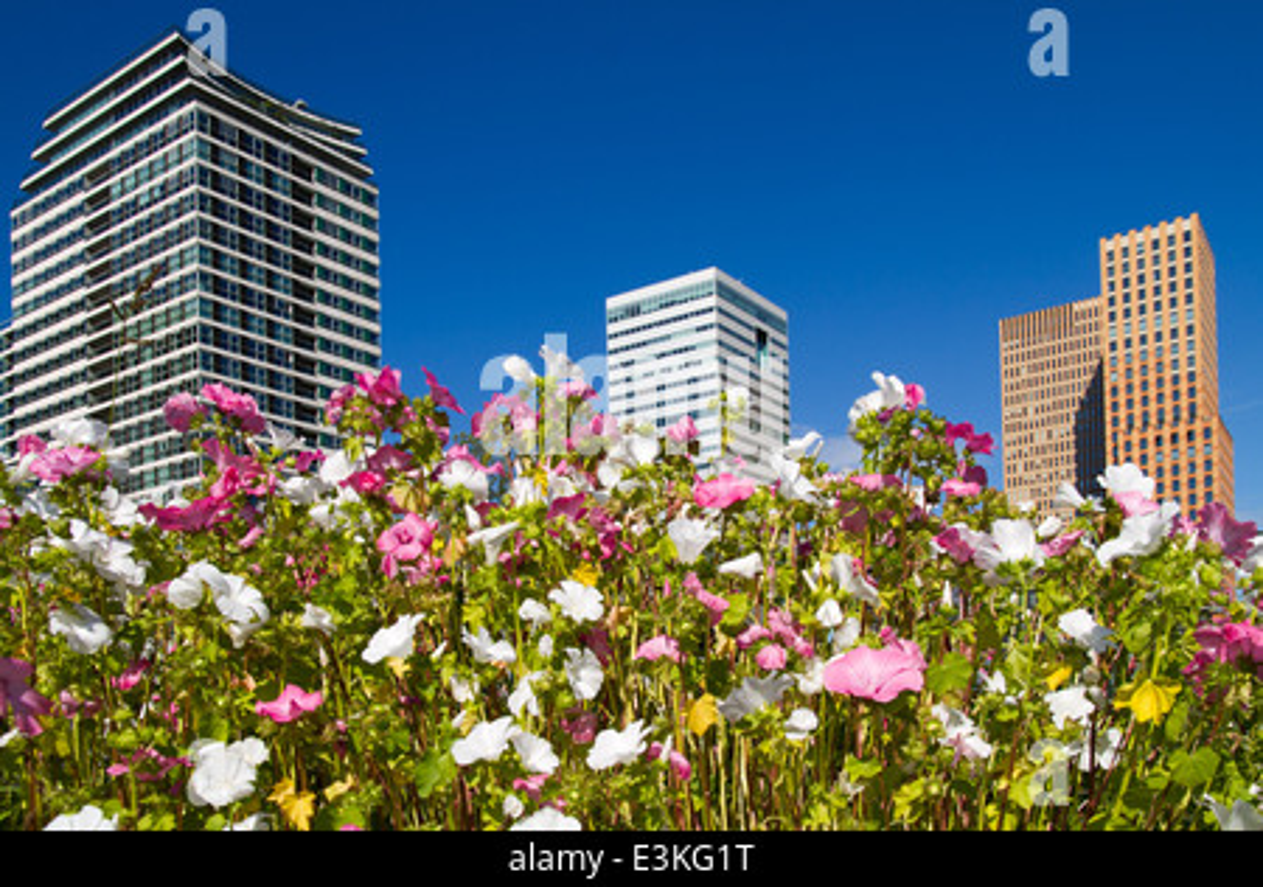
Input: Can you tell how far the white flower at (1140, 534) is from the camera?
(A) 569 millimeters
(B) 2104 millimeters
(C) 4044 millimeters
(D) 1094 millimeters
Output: D
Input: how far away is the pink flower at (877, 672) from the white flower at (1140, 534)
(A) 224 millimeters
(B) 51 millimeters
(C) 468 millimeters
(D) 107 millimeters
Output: A
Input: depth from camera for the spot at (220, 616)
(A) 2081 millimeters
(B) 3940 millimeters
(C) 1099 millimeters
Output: C
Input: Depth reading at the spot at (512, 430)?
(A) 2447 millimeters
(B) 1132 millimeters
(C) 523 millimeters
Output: B
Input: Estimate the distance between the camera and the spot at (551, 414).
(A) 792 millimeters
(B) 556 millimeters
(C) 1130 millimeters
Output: C
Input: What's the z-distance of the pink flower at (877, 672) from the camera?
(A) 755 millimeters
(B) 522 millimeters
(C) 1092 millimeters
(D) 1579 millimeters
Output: C
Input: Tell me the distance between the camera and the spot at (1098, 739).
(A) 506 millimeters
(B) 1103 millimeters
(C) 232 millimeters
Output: B
